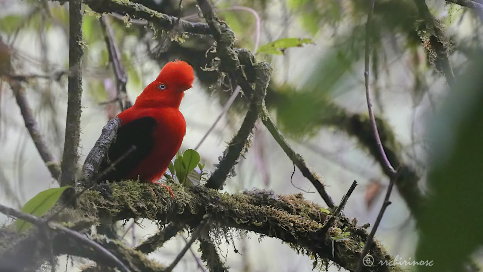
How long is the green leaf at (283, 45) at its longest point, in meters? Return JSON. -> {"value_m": 0.095}
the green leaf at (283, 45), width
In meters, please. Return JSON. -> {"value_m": 0.026}
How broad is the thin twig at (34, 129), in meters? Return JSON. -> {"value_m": 0.018}
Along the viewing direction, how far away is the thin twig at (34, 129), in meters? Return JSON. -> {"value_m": 1.144}
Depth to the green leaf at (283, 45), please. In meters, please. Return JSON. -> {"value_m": 1.015}
